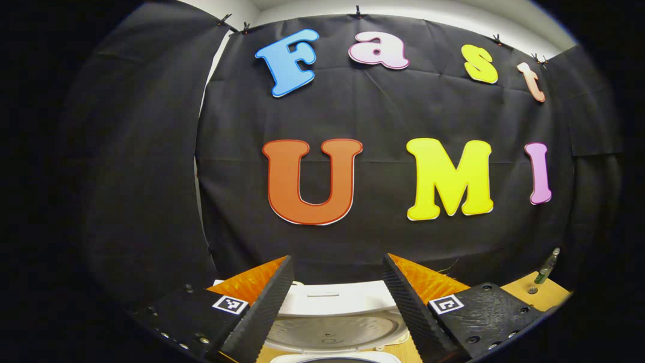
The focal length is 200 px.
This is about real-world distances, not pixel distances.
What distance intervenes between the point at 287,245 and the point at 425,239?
0.467 m

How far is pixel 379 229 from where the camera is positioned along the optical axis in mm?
581

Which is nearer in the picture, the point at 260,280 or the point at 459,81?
the point at 260,280

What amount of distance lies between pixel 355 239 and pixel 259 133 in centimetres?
52.6

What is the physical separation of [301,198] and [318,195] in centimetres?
5.8

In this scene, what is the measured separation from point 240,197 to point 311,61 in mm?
623

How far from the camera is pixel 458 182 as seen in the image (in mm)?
539

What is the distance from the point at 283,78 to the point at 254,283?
0.732 metres

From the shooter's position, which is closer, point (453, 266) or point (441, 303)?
point (441, 303)

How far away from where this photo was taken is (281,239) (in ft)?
2.015

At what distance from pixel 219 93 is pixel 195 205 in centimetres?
49.2

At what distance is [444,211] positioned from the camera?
0.547m

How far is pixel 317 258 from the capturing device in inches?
23.65

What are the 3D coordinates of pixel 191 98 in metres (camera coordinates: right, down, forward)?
(-0.504, -0.338, 0.527)

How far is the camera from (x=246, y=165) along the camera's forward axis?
2.055ft

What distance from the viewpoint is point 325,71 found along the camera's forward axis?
0.605 m

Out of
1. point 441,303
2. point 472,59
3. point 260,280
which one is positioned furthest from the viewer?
point 472,59

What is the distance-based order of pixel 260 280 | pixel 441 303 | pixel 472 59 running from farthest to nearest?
pixel 472 59, pixel 260 280, pixel 441 303

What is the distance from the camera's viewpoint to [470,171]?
52.8cm

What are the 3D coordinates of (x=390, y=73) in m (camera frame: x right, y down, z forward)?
(0.238, -0.456, 0.570)

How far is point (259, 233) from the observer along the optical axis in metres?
0.618

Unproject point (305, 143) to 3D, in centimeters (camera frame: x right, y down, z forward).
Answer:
(-5.8, -14.2, 62.2)

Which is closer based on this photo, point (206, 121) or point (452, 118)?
point (452, 118)
